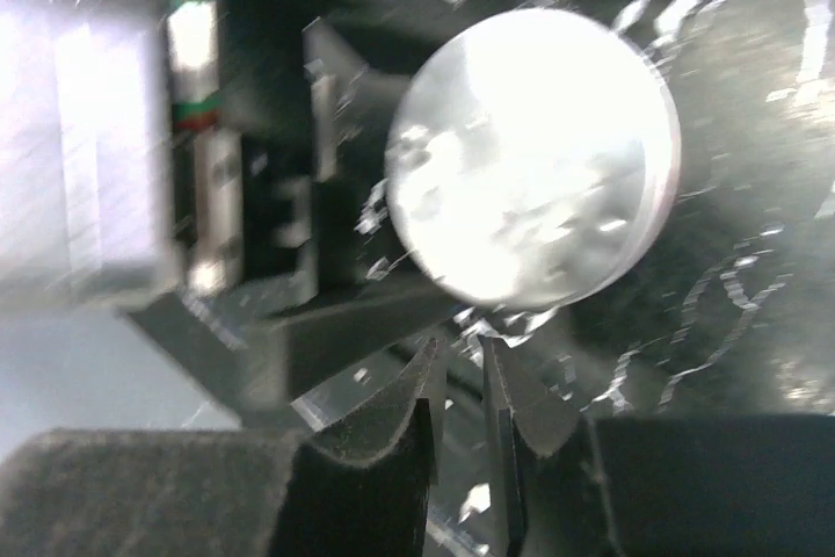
(1) Along the gripper's pointing direction, would the silver lid at [532, 157] lie beyond a 1.4 cm advance? True or false?
Solution: True
(2) left or right for the silver lid at [532, 157]
Use a full sentence.
Solution: For alignment with the silver lid at [532, 157], the direction of travel is right.
